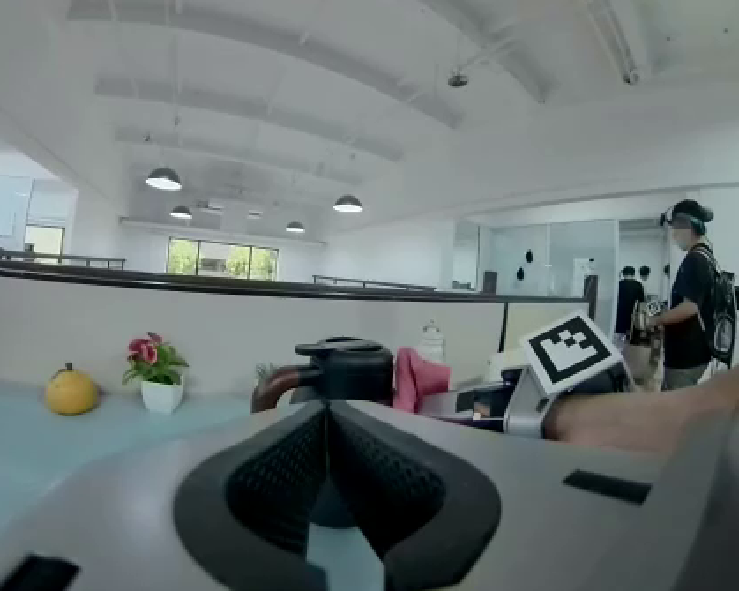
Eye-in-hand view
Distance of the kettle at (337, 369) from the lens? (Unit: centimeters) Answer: 26.8 cm.
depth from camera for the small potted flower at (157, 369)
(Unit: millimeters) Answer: 385 mm.
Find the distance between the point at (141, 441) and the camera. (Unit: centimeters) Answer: 30.3 cm.
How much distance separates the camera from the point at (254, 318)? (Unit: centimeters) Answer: 55.3 cm.
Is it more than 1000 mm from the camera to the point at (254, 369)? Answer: No.
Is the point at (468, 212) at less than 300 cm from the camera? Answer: No.
